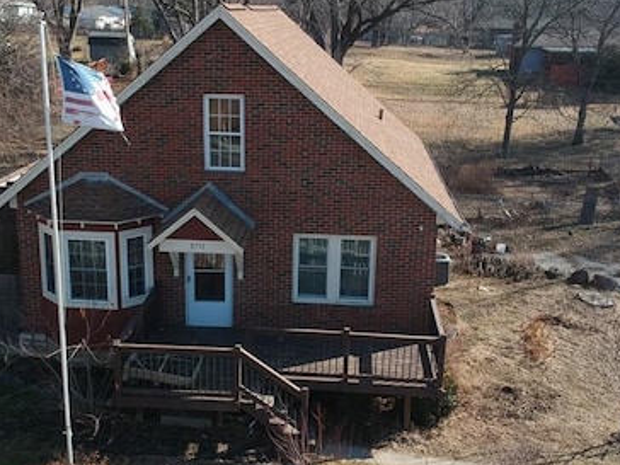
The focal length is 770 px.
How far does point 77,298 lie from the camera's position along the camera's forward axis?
1496cm

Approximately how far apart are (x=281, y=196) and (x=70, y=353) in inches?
198

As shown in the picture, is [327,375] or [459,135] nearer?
[327,375]

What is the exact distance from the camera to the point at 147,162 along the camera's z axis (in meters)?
15.1

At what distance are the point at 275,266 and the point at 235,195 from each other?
1650 millimetres

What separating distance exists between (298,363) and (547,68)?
6130cm

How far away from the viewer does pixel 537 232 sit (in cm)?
2769

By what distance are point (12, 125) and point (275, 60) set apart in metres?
22.7

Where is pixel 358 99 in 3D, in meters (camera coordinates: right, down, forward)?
(1.25, -3.46, 20.21)

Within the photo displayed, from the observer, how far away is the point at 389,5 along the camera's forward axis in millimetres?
39501

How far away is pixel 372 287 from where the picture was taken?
15646 millimetres

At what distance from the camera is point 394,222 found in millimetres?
15232

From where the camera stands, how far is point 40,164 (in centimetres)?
1470

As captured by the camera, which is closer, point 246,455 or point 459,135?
point 246,455

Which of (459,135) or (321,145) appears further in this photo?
(459,135)

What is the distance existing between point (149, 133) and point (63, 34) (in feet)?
129

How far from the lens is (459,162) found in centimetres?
3810

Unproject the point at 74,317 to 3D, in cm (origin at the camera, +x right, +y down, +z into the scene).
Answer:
(-464, 168, 1498)

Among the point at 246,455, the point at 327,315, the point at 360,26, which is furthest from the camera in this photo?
the point at 360,26

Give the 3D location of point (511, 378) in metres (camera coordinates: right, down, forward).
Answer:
(4.18, 3.04, 16.25)

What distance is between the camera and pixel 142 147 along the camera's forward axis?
15042 mm

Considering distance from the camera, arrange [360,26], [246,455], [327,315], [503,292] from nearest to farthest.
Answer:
[246,455] → [327,315] → [503,292] → [360,26]

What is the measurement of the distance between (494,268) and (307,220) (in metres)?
9.50
